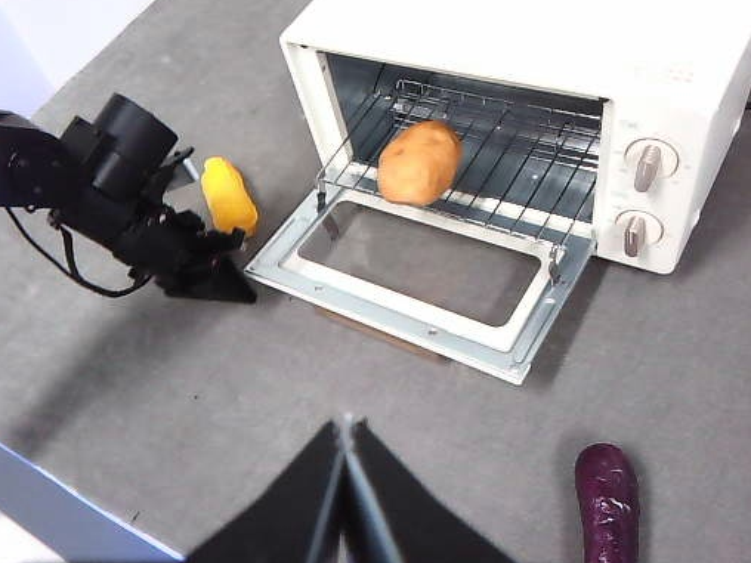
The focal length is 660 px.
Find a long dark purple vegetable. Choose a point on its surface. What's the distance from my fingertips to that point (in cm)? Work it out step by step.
Where the fingertips would meet: at (349, 435), depth ≈ 13.4 cm
Long dark purple vegetable: at (608, 523), depth ≈ 45.6 cm
Ahead = object depth - fingertip depth = 45.6 - 13.4 = 32.2 cm
Right of the fingertips ≈ 17.6 cm
Down from the fingertips ≈ 12.2 cm
Total distance = √(ahead² + right² + down²) = √(32.2² + 17.6² + 12.2²) = 38.7 cm
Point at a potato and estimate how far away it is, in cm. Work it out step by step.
Position in the image: (420, 160)
Opposite edges: (419, 121), (419, 206)
Span in pixels = 206 - 121 = 85 px
True span ≈ 7.7 cm
Distance from the camera = focal length · true span / span in pixels = 660 · 7.7 / 85 = 59.8 cm
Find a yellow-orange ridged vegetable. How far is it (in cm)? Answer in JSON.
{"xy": [228, 197], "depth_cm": 73.2}
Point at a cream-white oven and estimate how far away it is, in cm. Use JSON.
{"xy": [562, 14], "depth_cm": 53.1}
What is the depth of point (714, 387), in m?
0.537
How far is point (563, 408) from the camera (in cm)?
55.3
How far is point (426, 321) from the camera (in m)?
0.577
